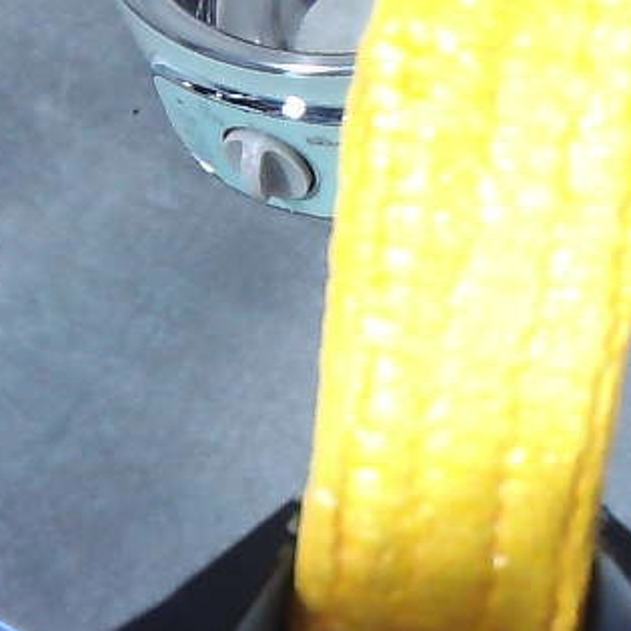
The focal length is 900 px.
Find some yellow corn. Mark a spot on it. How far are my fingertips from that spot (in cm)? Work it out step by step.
Where the fingertips would meet: pixel (458, 564), depth ~ 12.3 cm
Yellow corn: pixel (507, 149), depth ~ 9.5 cm
Ahead = object depth - fingertip depth = 9.5 - 12.3 = -2.8 cm
Right of the fingertips ~ 0.5 cm
Down from the fingertips ~ -5.1 cm
Distance = sqrt(ahead**2 + right**2 + down**2) = sqrt((-2.8)**2 + 0.5**2 + (-5.1)**2) = 5.8 cm
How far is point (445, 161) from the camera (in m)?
0.10
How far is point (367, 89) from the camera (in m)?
0.10
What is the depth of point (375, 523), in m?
0.10
